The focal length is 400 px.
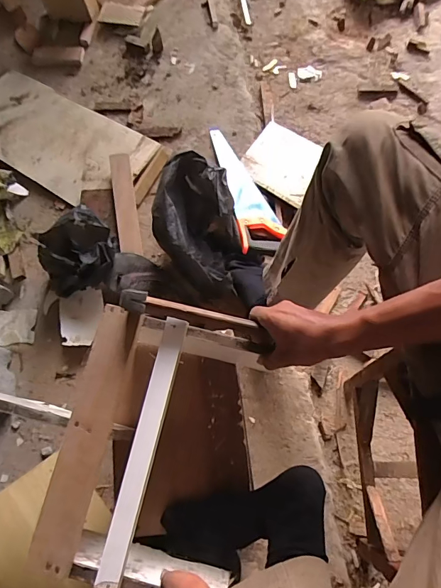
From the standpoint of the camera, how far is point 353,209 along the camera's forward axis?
0.54 m

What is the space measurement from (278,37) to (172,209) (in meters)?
0.77

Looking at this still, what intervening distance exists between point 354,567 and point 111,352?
0.66m

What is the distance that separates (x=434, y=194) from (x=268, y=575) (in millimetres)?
486

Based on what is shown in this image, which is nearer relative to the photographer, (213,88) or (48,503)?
(48,503)

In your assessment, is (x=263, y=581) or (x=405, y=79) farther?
(x=405, y=79)

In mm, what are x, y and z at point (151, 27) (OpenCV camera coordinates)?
(-203, -774, 1299)

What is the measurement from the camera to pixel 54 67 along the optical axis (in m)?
1.29

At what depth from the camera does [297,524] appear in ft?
1.67

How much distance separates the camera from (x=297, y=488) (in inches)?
22.19

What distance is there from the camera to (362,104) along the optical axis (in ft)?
3.91

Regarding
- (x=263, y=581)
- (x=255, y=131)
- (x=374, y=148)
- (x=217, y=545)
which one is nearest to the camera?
(x=263, y=581)

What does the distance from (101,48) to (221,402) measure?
3.811ft

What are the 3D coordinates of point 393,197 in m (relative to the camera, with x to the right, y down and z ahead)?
(0.204, -0.109, 0.488)

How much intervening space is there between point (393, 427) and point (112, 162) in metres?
0.95

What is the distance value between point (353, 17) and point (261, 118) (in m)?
0.43

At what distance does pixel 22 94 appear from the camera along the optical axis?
4.126 feet

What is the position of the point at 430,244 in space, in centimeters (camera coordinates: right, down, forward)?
(23.7, -5.2, 46.1)

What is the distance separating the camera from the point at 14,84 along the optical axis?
4.188ft

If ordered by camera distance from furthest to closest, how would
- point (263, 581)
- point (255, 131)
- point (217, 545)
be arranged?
1. point (255, 131)
2. point (217, 545)
3. point (263, 581)

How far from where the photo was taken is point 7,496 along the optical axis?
0.77 meters

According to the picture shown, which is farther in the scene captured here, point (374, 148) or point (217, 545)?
point (217, 545)

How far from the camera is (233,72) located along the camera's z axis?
4.062ft
